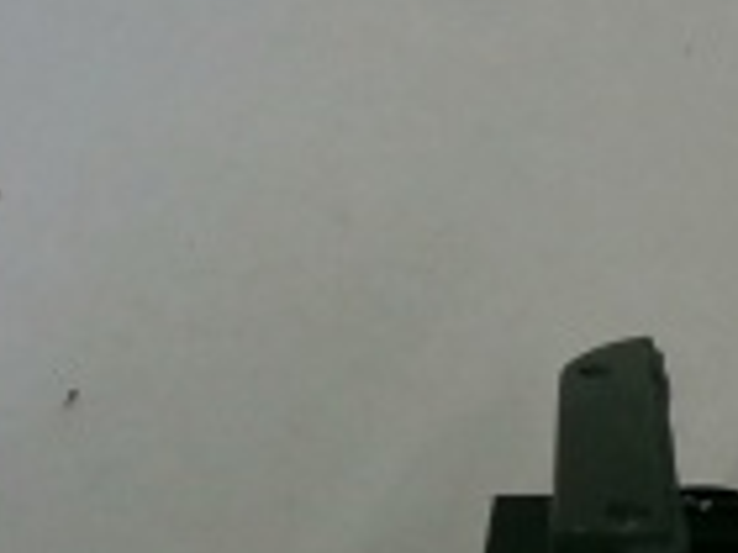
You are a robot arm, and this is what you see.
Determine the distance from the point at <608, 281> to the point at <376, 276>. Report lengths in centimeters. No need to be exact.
Roughly 3 cm.
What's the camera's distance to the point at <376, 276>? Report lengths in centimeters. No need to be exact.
Roughly 17 cm.
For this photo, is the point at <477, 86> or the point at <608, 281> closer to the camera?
The point at <608, 281>.
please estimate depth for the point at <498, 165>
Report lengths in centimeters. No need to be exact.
Roughly 18 cm.
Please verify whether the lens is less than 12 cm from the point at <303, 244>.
No.
